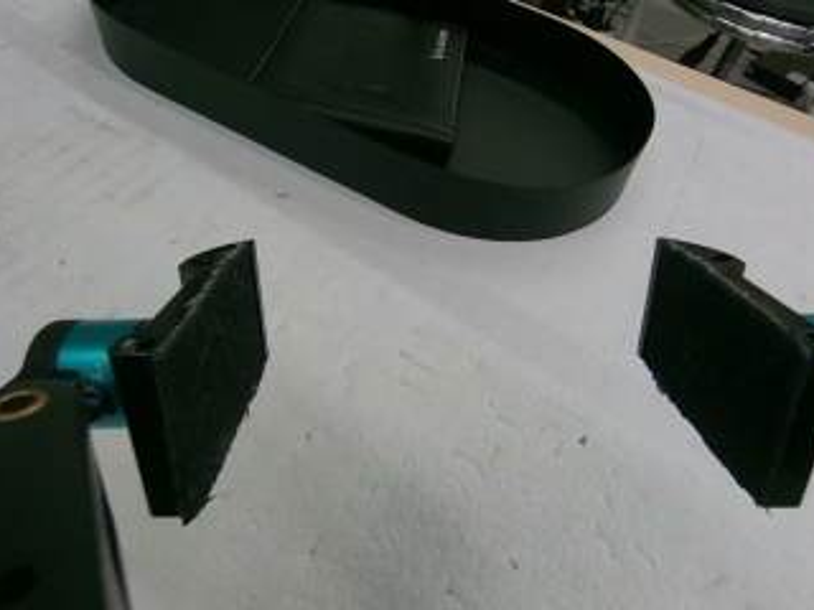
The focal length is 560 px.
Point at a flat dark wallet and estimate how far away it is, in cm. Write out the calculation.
Pixel: (380, 69)
Edges: (277, 43), (460, 87)
Size in pixels = √((460 - 277)² + (87 - 43)²) = 188 px
Actual size ≈ 9.2 cm
Distance = focal length · actual size / size in pixels = 560 · 9.2 / 188 = 27.4 cm
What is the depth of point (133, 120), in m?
0.25
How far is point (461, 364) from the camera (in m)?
0.19
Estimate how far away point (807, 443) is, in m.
0.08
